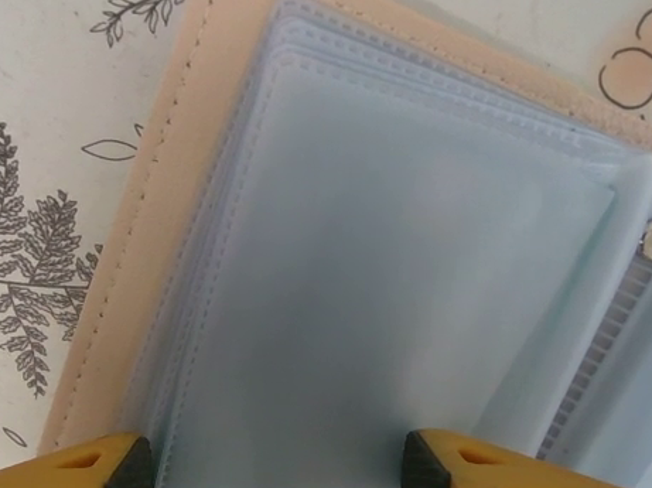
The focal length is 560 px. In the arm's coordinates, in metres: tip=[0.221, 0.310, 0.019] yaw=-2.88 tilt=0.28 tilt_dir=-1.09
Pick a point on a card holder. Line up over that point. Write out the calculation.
Card holder: at (388, 244)
Going straight down, the gripper lands at: (280, 452)
Gap right in the picture ≈ 0.017 m
Gap up in the picture ≈ 0.037 m
Picture right, in the arm's axes = (cos(yaw), sin(yaw)) = (cos(-2.88), sin(-2.88)) = (-0.966, -0.259)
Picture up, in the arm's axes = (-sin(yaw), cos(yaw)) = (0.259, -0.966)
Move = gap right × picture right + gap up × picture up = 0.017 × (-0.966, -0.259) + 0.037 × (0.259, -0.966) = (-0.007, -0.040) m
New position = tip + move = (0.221, 0.310) + (-0.007, -0.040) = (0.214, 0.270) m
Distance to move = √((-0.007)² + (-0.040)²) = 0.041 m
Lined up before moving (within 0.02 m)? 0.041 ≥ 0.02, so no
